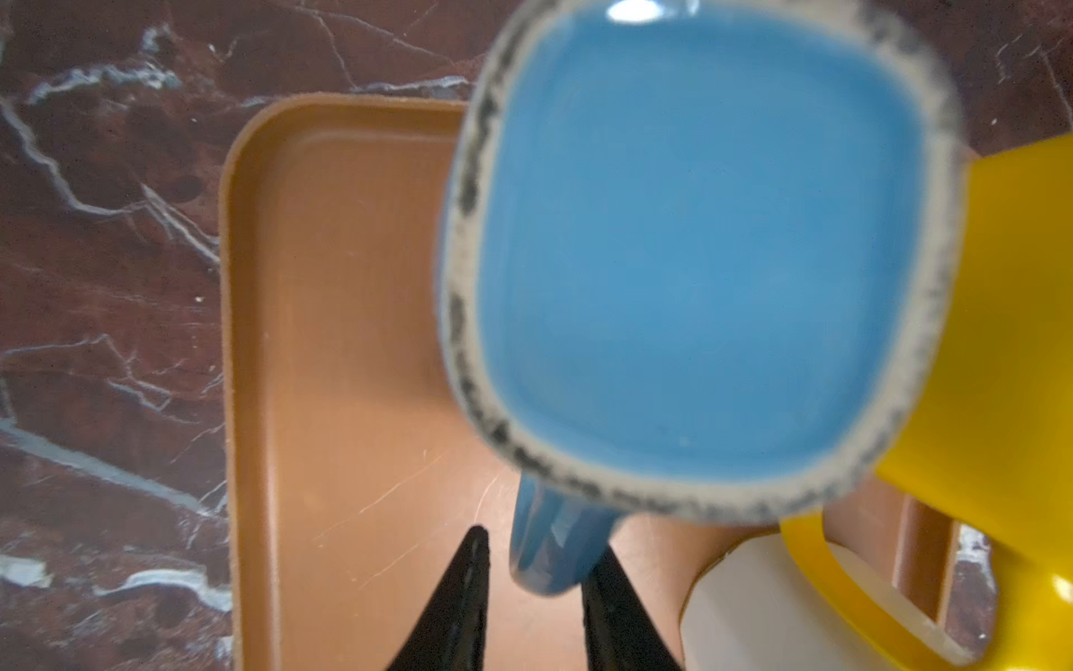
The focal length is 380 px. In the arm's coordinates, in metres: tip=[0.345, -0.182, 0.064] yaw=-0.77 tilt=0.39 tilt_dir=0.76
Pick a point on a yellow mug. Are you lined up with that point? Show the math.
Yellow mug: at (981, 453)
Spot straight below the gripper: (531, 551)
Offset right in the image ≈ 0.074 m
Offset up in the image ≈ 0.034 m
Image right, in the arm's axes = (cos(yaw), sin(yaw)) = (cos(-0.77), sin(-0.77)) = (0.718, -0.696)
Image up, in the arm's axes = (-sin(yaw), cos(yaw)) = (0.696, 0.718)
Move = offset right × image right + offset up × image up = 0.074 × (0.718, -0.696) + 0.034 × (0.696, 0.718) = (0.077, -0.027) m
New position = tip + move = (0.345, -0.182) + (0.077, -0.027) = (0.422, -0.209) m
Distance to move = √(0.077² + (-0.027)²) = 0.082 m
Lined up (within 0.02 m)? 0.082 ≥ 0.02, so no
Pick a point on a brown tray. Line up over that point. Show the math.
Brown tray: at (363, 473)
Spot straight below the gripper: (531, 551)
Offset right in the image ≈ -0.064 m
Offset up in the image ≈ -0.004 m
Image right, in the arm's axes = (cos(yaw), sin(yaw)) = (cos(-0.77), sin(-0.77)) = (0.718, -0.696)
Image up, in the arm's axes = (-sin(yaw), cos(yaw)) = (0.696, 0.718)
Move = offset right × image right + offset up × image up = -0.064 × (0.718, -0.696) + (-0.004) × (0.696, 0.718) = (-0.049, 0.042) m
New position = tip + move = (0.345, -0.182) + (-0.049, 0.042) = (0.296, -0.140) m
Distance to move = √((-0.049)² + 0.042²) = 0.065 m
Lined up before moving (within 0.02 m)? 0.065 ≥ 0.02, so no
